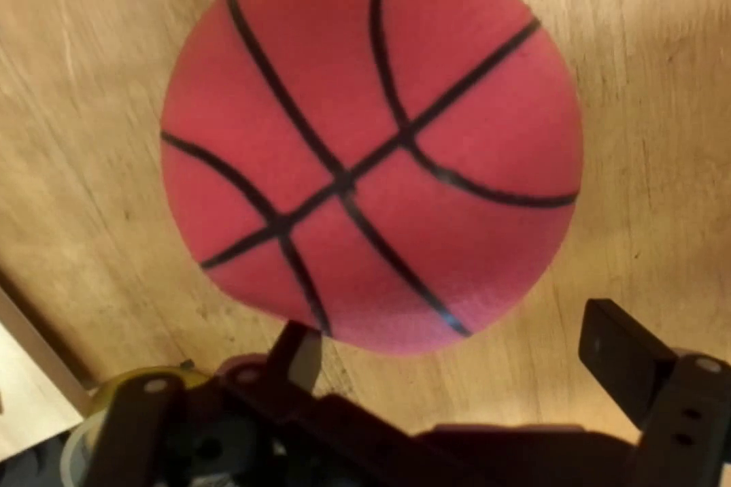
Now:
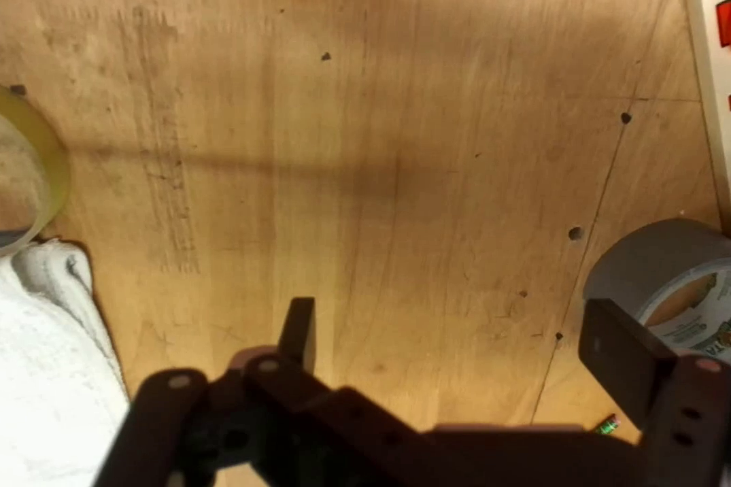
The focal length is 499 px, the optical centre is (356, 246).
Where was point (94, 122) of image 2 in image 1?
hidden
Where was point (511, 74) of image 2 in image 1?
[652, 170]
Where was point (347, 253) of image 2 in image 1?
[527, 390]
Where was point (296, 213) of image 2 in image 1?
[466, 373]
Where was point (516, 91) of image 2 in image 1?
[662, 183]
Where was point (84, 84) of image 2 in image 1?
[241, 338]
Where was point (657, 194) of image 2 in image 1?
out of view
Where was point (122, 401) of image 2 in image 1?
out of view
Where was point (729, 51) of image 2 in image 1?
out of view
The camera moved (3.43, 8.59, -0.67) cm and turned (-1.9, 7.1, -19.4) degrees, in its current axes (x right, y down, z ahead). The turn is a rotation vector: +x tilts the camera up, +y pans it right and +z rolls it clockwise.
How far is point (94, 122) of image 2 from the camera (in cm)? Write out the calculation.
Same point in image 1: hidden, so can't triangulate
Depth by eye ≈ 24.0 cm
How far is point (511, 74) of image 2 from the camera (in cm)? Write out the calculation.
Same point in image 1: (652, 170)
Lens distortion: small
Corrected for the turn = (652, 170) rotated by (1.9, -7.1, 19.4) degrees = (586, 245)
Shift in y = 245 - 74 = 171 px
Pixels from centre = 245 - 246 = -1 px
Depth = (focal length · move down - pixels from centre · move ahead) / shift = (499 · 8.59 - (-1) · (-0.67)) / 171 = (4286.41 - 0.67) / 171 = 4285.74 / 171 = 25.1 cm
